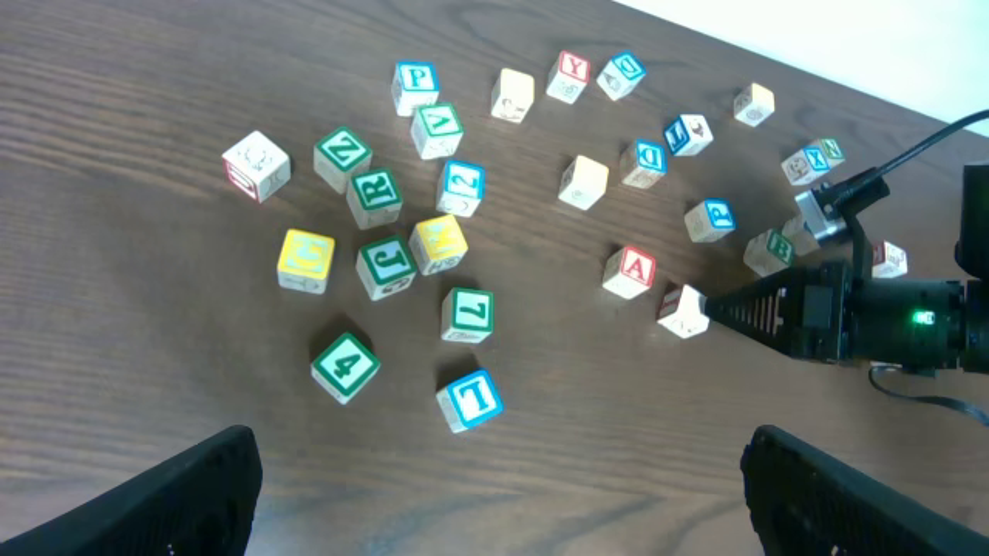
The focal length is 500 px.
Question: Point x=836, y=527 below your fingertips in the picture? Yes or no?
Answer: yes

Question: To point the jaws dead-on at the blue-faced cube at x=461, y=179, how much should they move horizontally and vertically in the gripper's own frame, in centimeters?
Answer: left 2.8, then down 2.8

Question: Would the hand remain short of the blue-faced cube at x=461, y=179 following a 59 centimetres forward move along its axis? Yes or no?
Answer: no

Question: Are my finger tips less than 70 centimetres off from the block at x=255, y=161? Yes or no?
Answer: yes

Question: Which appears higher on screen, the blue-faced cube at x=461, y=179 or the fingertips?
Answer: the blue-faced cube at x=461, y=179

